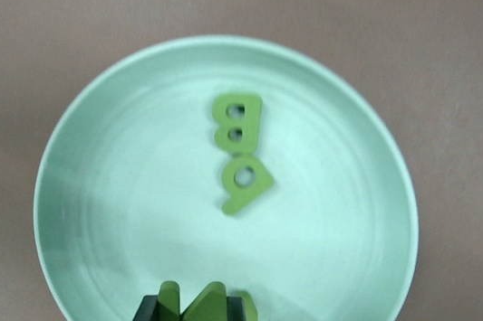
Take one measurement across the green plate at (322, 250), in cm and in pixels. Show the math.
Physical size ≈ 18.8 cm
Opposite edges: (37, 179), (416, 210)
Size in the image = √((416 − 37)² + (210 − 179)²) = 380 px
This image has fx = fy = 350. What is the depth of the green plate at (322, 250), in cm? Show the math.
Depth = focal length × physical size ÷ size in the image = 350 × 18.8 ÷ 380 = 17.3 cm
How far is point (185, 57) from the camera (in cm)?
16.5
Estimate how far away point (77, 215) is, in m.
0.202
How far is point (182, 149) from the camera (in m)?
0.190
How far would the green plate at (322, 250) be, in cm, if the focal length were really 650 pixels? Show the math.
Depth = focal length × physical size ÷ size in the image = 650 × 18.8 ÷ 380 = 32.2 cm
